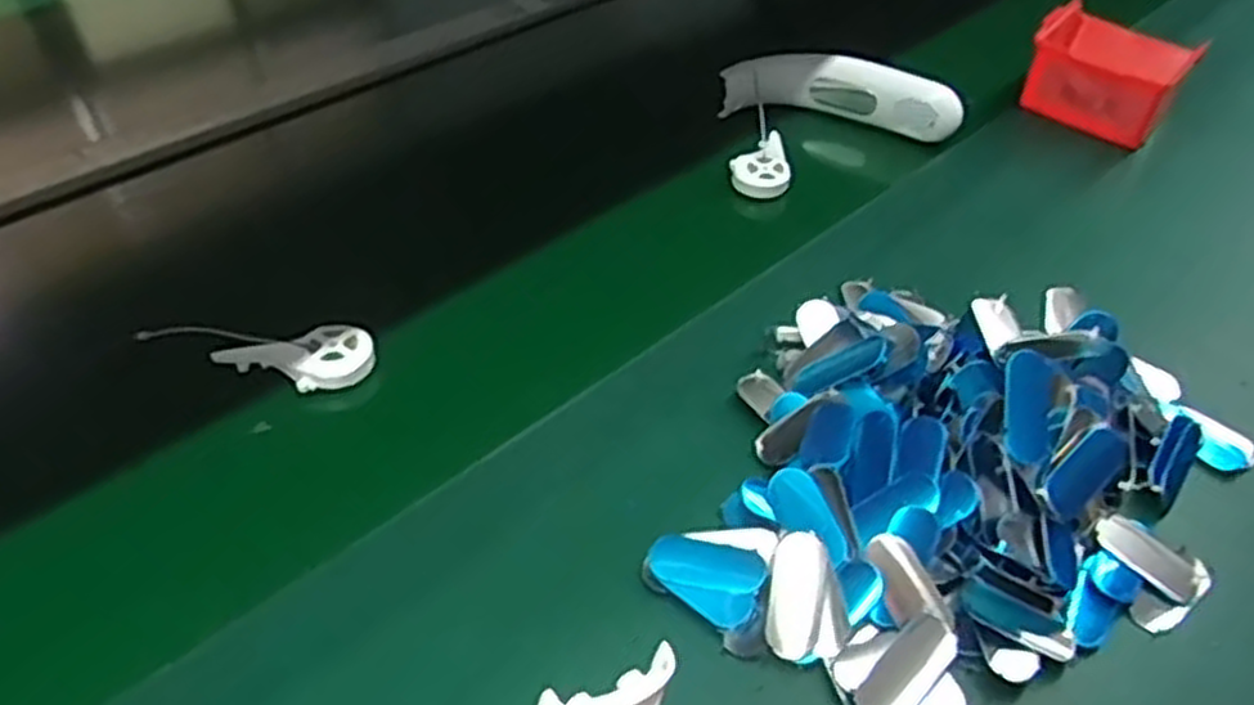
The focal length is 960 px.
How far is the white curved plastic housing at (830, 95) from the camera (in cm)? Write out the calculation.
Edge pixels: (720, 79), (964, 109)
Real size ~ 20.6 cm
Size in the image = sqrt((964 - 720)**2 + (109 - 79)**2) = 246 px
Distance = focal length * real size / size in the image = 960 * 20.6 / 246 = 80.4 cm
